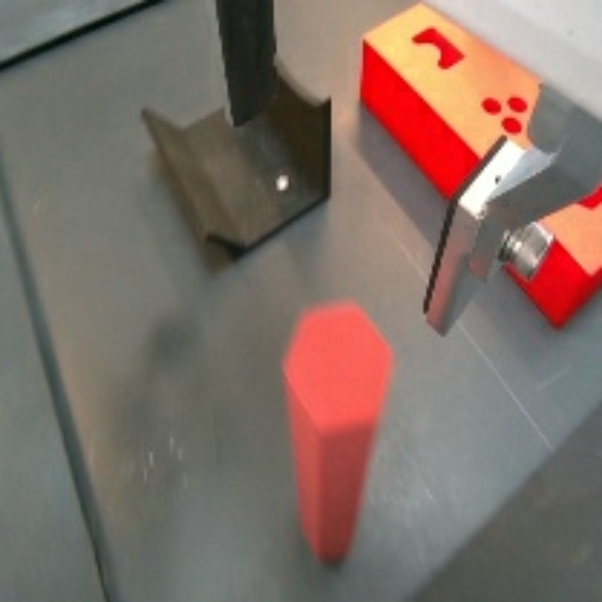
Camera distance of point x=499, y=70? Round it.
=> 35 cm.
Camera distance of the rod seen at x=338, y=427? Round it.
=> 13 cm.
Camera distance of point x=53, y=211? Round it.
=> 37 cm.
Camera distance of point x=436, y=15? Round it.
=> 38 cm.
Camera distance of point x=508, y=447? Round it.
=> 27 cm.
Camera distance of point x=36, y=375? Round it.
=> 29 cm.
